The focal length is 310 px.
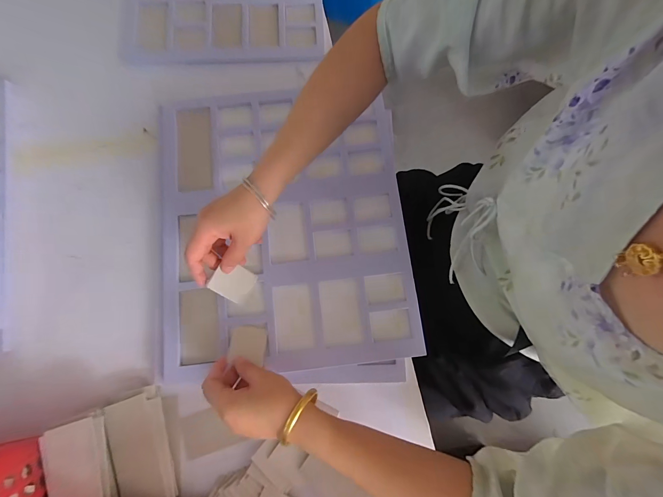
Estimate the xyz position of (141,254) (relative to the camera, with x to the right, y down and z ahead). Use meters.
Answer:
(-0.298, 0.009, 0.484)

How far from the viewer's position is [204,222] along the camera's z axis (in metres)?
0.332

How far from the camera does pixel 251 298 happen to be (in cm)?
42.7

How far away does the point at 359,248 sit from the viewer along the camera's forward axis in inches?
17.50

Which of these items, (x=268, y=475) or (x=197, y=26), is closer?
(x=268, y=475)

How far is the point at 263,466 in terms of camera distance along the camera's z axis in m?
0.402

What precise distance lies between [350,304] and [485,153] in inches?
14.97

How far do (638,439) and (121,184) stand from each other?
2.239 ft

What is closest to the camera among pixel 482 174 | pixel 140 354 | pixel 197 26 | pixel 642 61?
pixel 642 61

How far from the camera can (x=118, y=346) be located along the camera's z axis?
44.6 centimetres

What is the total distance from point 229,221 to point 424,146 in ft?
1.362

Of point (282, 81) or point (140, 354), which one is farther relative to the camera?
point (282, 81)

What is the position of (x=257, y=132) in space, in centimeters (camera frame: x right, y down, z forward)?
(-11.4, -17.9, 47.8)

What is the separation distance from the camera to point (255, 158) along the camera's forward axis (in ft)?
1.558

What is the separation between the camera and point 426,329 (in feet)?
1.602

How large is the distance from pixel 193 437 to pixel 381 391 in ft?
0.869

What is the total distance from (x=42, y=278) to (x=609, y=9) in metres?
0.659

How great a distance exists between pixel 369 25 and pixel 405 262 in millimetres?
286

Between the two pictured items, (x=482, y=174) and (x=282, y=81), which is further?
(x=282, y=81)

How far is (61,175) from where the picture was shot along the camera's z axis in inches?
19.08

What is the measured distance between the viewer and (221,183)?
0.476 meters

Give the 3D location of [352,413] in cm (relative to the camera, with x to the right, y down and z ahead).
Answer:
(2.9, 23.0, 43.1)

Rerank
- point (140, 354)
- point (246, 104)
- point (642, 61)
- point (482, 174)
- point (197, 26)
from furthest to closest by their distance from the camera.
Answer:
point (197, 26), point (246, 104), point (140, 354), point (482, 174), point (642, 61)
